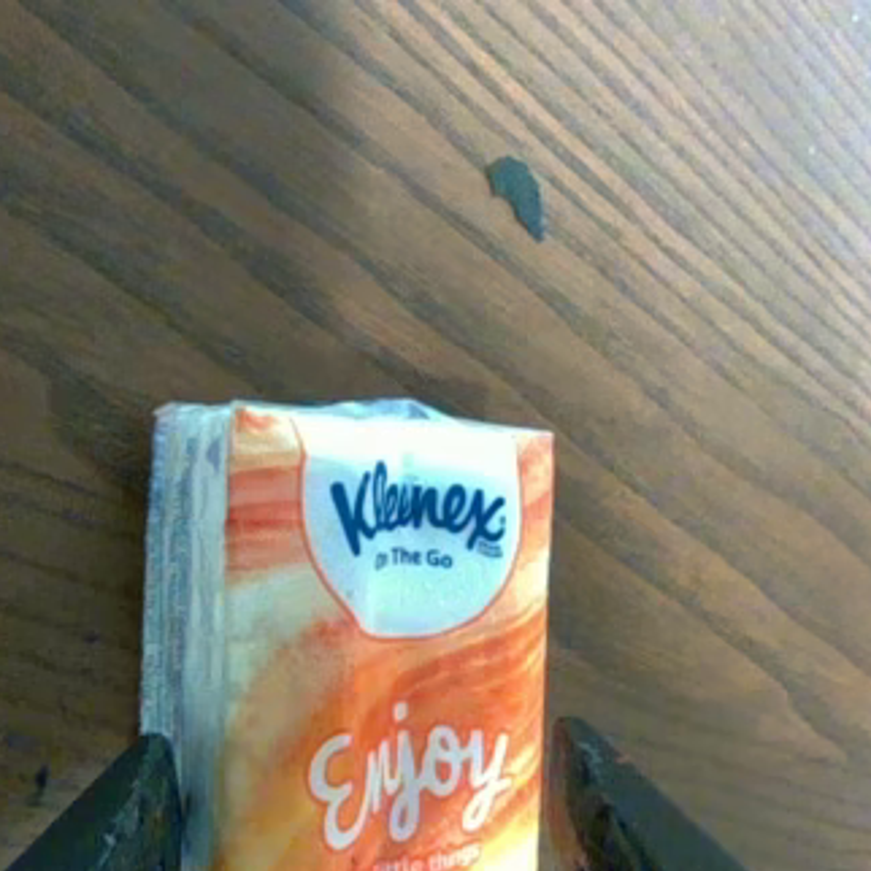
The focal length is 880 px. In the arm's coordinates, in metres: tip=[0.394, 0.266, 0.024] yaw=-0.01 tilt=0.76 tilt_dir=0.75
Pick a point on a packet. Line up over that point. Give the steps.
Packet: pixel (350, 518)
Where the gripper would land: (344, 805)
Error right in the image ~ -0.007 m
Error up in the image ~ 0.031 m
Image right, in the arm's axes = (cos(yaw), sin(yaw)) = (cos(-0.01), sin(-0.01)) = (1.000, -0.010)
Image up, in the arm's axes = (-sin(yaw), cos(yaw)) = (0.010, 1.000)
Move = error right * image right + error up * image up = -0.007 * (1.000, -0.010) + 0.031 * (0.010, 1.000) = (-0.007, 0.031) m
Target = tip + move = (0.394, 0.266) + (-0.007, 0.031) = (0.387, 0.297) m
Distance to move = sqrt((-0.007)**2 + 0.031**2) = 0.032 m
Lined up before the move (within 0.02 m)? 0.032 >= 0.02, so no
